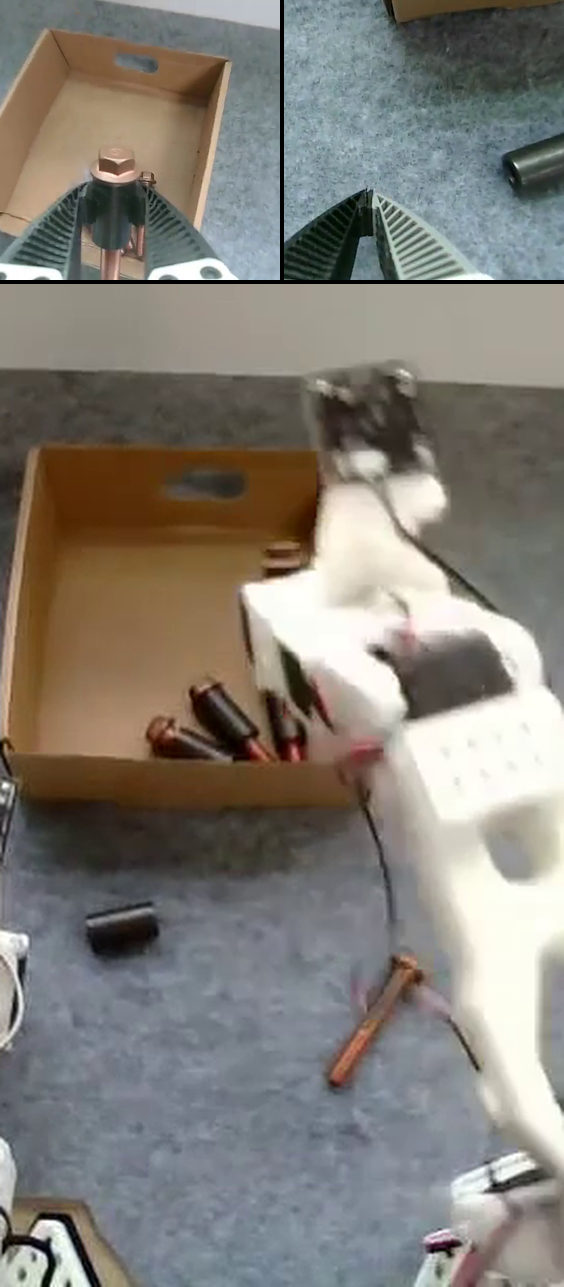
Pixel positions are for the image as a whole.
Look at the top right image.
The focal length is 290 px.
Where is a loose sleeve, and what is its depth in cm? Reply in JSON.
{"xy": [550, 160], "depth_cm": 11.0}
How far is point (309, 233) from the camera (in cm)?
9.8
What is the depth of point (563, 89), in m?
0.12
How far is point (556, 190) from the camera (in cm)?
12.2
